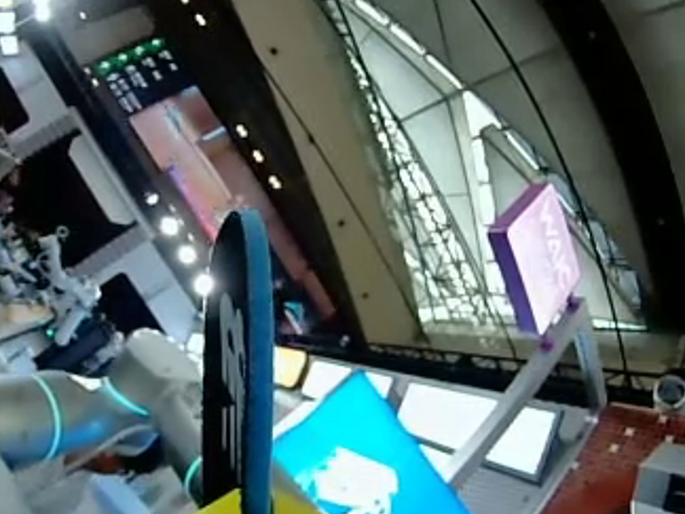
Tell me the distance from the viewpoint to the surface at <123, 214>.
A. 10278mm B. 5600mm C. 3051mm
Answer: B
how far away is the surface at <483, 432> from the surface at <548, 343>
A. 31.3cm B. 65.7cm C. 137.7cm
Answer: B
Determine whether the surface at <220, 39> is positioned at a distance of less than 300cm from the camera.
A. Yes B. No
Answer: B
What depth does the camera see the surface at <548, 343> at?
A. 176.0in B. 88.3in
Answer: B
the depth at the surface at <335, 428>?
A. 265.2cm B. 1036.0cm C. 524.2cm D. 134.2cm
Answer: D
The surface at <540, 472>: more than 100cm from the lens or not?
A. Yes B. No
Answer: A
